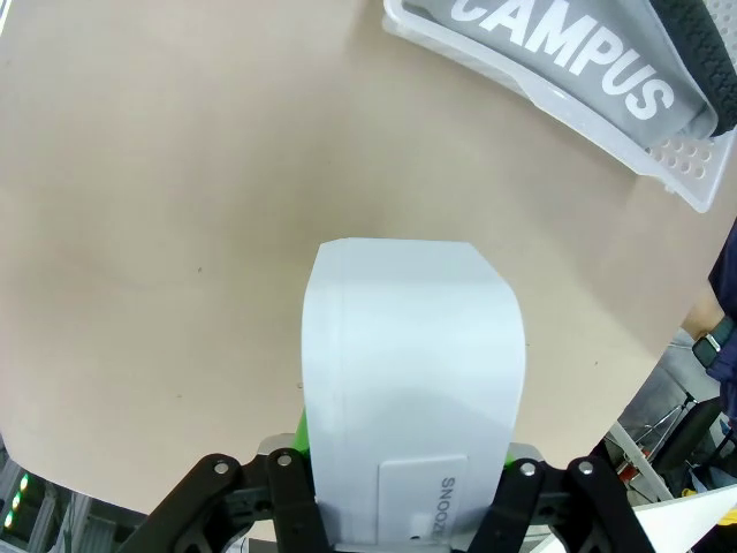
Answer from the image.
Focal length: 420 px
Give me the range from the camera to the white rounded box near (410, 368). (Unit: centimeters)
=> 7.9 centimeters.
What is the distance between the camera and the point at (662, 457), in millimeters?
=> 1377 millimeters.
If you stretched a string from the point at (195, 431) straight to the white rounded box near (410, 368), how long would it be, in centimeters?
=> 27.3 centimeters.
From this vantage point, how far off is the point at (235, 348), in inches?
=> 10.4 inches.
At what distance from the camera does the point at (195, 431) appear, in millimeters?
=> 290 millimeters.
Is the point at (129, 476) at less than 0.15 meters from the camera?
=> No.
